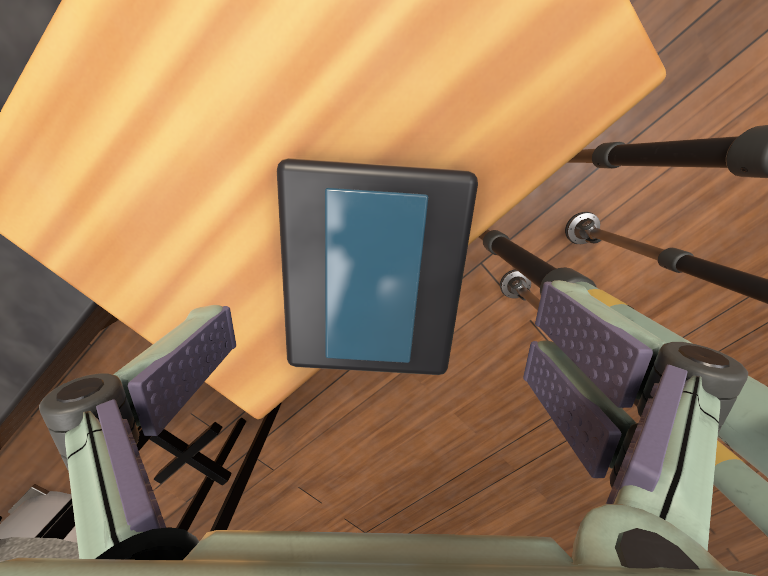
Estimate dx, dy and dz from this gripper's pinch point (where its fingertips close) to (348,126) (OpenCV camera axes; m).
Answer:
(-0.018, -0.099, 0.033)

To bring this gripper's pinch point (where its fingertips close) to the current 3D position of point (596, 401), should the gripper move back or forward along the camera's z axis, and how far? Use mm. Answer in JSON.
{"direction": "back", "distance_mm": 33}

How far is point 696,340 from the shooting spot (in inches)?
44.10

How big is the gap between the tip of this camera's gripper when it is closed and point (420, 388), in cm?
114.0

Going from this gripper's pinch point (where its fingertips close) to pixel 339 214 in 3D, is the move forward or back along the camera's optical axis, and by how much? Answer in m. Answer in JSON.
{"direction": "forward", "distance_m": 0.027}

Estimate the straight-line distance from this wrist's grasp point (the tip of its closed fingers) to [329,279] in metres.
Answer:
0.053

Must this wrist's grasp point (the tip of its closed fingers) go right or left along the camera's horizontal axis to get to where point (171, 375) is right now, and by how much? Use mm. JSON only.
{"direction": "left", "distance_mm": 62}

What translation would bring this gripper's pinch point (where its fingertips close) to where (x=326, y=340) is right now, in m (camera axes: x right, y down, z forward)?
(-0.033, 0.013, 0.053)

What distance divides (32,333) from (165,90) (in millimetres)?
201

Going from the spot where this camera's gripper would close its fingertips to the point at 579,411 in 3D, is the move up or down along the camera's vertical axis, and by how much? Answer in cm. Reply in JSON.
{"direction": "down", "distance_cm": 2.1}

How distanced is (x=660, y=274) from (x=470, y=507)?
122.0cm

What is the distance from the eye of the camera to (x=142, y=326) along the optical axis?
0.675ft

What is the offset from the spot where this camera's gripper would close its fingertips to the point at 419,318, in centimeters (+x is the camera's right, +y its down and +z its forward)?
(2.0, 0.1, 5.1)

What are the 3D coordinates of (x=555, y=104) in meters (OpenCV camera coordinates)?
(0.085, -0.091, 0.159)

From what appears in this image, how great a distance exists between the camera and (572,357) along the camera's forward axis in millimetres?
102

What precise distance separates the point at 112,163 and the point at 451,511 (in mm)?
1736

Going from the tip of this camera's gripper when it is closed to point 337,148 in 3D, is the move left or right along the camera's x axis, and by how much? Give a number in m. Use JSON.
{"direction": "left", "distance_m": 0.024}

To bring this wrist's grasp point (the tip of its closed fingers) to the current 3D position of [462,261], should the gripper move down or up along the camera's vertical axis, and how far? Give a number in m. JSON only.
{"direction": "up", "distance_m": 0.031}

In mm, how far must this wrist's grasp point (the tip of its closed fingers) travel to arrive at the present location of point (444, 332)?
65

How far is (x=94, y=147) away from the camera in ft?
0.548
